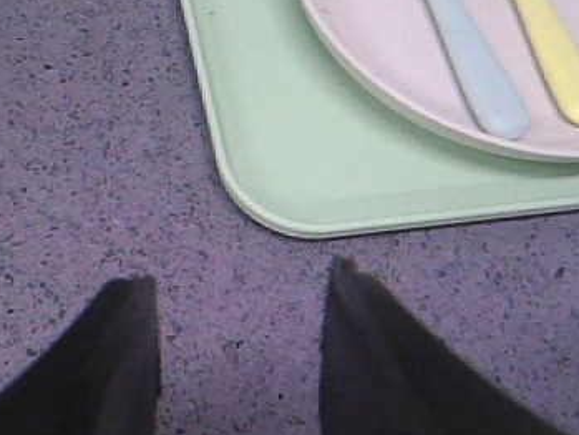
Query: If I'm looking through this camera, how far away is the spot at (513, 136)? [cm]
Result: Close to 33.2 cm.
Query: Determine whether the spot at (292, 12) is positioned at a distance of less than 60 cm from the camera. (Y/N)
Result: Y
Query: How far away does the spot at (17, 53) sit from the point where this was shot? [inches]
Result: Depth: 12.5 in.
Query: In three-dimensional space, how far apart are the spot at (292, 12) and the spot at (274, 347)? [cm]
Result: approx 15.6 cm
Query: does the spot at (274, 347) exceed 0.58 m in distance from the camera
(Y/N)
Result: N
